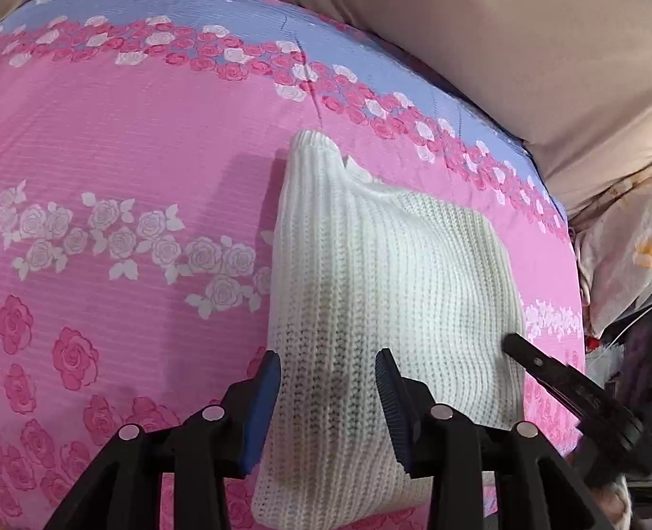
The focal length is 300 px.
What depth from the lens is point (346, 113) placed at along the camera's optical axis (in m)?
0.325

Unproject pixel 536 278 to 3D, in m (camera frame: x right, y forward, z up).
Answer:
(0.375, 0.430, -0.019)

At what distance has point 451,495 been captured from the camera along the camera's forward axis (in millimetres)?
44

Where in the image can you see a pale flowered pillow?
(639, 237)

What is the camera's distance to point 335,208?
0.189m

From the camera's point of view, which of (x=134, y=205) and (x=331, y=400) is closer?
(x=331, y=400)

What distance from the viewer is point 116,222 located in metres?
0.171

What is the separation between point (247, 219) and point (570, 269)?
0.754 m

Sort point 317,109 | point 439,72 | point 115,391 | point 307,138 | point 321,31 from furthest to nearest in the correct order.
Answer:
point 439,72, point 321,31, point 317,109, point 307,138, point 115,391

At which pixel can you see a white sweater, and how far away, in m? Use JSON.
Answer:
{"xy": [375, 314], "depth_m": 0.164}

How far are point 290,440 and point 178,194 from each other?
0.185m

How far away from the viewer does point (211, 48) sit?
270 millimetres

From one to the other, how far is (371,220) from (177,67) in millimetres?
272

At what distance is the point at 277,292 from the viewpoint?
16.8cm

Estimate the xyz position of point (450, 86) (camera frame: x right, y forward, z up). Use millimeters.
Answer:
(277, 531, 404)

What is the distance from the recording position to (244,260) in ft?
0.678

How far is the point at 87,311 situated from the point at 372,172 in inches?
11.41

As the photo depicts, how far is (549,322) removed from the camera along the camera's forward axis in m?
0.414

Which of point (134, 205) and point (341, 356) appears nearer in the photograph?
point (341, 356)

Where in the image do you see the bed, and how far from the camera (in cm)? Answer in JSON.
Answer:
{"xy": [103, 170], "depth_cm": 17.5}
